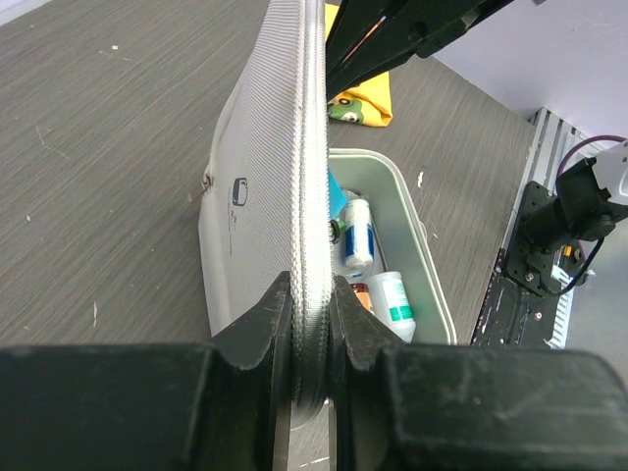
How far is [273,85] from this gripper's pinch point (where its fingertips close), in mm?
88

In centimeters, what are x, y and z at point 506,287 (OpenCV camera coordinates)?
(26.8, 6.9, 53.2)

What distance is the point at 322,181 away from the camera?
12.8 cm

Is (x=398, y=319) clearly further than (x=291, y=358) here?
Yes

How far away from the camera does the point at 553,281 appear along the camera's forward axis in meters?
0.557

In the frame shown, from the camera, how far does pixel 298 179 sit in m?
0.129

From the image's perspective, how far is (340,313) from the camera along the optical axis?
0.332 ft

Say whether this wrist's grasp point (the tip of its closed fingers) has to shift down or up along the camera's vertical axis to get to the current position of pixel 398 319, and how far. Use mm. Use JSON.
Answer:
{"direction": "down", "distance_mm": 70}

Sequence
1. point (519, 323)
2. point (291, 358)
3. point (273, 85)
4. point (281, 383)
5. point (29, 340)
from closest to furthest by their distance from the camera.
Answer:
point (281, 383) → point (291, 358) → point (273, 85) → point (29, 340) → point (519, 323)

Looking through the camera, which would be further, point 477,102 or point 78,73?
point 477,102

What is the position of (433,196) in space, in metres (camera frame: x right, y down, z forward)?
(0.175, -0.059, 0.563)

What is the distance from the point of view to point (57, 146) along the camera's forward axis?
0.426 metres

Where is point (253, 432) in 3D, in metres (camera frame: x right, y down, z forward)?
(-0.010, 0.031, 0.061)

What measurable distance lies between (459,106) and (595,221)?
307 mm

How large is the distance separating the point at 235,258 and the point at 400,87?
551mm

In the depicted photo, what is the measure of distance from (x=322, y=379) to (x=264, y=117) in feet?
0.379

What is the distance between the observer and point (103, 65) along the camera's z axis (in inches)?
19.26

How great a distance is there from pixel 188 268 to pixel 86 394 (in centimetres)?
40.0

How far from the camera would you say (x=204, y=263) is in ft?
1.290

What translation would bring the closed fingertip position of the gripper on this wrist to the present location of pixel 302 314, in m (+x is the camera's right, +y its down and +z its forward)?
(-0.001, 0.006, -0.037)

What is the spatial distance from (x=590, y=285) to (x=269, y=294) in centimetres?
63.8

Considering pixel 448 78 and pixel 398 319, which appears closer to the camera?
pixel 398 319

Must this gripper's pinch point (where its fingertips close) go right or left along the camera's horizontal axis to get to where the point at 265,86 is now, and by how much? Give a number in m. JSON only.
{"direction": "left", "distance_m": 0.020}

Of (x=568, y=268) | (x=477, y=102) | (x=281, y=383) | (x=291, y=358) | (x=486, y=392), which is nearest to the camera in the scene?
(x=486, y=392)

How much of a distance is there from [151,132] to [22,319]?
0.807ft

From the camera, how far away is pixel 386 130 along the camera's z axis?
1.940 ft

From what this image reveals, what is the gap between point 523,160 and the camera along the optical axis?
661mm
